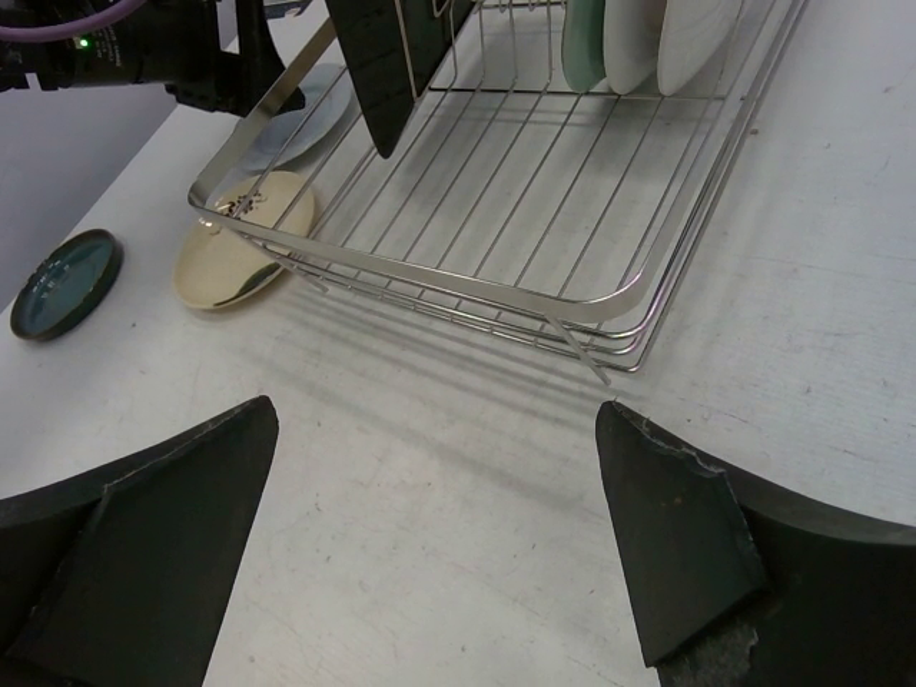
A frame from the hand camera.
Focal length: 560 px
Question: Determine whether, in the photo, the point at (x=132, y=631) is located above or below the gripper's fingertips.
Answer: The point at (x=132, y=631) appears below the gripper's fingertips in the photo.

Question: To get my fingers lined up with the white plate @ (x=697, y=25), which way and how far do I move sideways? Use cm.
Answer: Roughly 13.3cm right for the white plate @ (x=697, y=25).

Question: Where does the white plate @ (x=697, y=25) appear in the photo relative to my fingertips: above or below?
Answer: In the photo, the white plate @ (x=697, y=25) is above the fingertips.

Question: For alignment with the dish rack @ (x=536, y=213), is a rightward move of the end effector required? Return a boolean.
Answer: True

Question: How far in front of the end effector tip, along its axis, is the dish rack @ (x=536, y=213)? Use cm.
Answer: 24.0cm forward.

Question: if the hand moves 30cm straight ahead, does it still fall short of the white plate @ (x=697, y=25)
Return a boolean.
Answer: False

